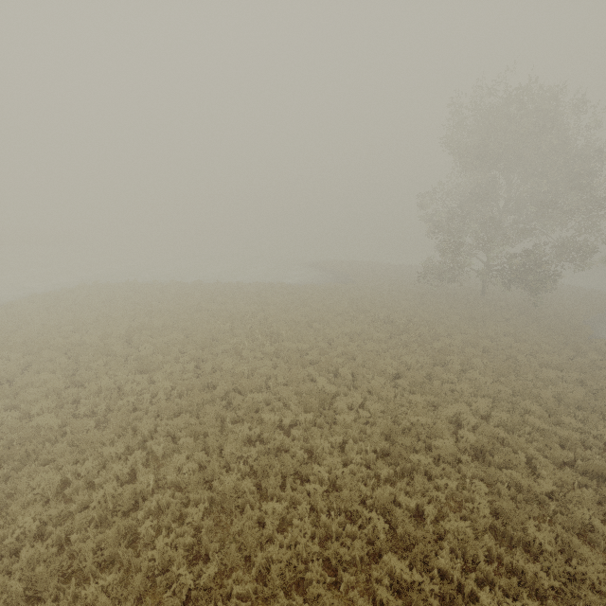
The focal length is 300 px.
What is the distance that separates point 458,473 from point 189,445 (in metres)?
7.62

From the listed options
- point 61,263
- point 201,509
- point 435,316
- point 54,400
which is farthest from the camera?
point 61,263

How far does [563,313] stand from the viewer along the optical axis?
25188 mm

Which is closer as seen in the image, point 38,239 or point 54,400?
point 54,400

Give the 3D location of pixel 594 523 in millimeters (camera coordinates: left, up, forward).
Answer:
(-6941, -5248, 7223)

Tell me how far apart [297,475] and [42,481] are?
20.8 feet

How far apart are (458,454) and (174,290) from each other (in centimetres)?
2185

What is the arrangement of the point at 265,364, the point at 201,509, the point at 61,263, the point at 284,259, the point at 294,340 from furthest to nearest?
1. the point at 284,259
2. the point at 61,263
3. the point at 294,340
4. the point at 265,364
5. the point at 201,509

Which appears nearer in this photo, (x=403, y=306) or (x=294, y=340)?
(x=294, y=340)

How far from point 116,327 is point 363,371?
13.2m

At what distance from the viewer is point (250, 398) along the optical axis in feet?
36.3

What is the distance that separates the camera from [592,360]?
16.9 m

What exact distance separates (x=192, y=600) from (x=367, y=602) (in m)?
3.29

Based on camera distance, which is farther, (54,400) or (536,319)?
(536,319)

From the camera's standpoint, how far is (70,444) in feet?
29.3

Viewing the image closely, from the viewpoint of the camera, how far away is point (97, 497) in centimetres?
681

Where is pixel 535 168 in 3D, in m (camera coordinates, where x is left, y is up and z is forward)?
(-17.80, 10.33, 23.20)

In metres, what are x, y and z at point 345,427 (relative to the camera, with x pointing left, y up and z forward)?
(-1.43, -4.24, 10.31)

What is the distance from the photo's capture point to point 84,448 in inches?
331

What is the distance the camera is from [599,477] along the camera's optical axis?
29.0ft

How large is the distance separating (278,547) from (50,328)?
53.5ft
